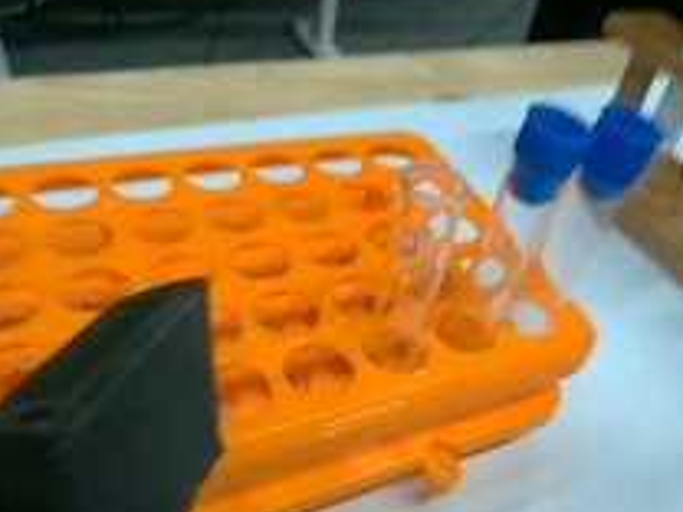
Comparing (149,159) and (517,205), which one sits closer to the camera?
(517,205)

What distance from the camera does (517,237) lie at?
0.572 ft

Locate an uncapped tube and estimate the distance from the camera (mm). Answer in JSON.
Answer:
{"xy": [421, 274], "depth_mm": 179}

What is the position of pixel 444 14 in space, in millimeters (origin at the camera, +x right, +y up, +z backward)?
(330, 751, -2246)

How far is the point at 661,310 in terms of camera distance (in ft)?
0.970

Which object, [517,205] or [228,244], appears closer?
[517,205]

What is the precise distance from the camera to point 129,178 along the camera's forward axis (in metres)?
0.241

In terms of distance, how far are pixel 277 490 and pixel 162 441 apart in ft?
0.364

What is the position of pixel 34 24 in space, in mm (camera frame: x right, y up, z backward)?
(-694, 528, -1759)

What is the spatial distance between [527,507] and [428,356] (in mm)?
64

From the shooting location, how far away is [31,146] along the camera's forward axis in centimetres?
32.9

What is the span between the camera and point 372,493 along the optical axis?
8.35 inches

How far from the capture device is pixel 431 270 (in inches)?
7.02

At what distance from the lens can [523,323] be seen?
201mm

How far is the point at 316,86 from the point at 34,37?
4.853ft

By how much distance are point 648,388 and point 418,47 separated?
6.162 feet

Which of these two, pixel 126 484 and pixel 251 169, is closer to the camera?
pixel 126 484

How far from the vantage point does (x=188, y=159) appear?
249mm
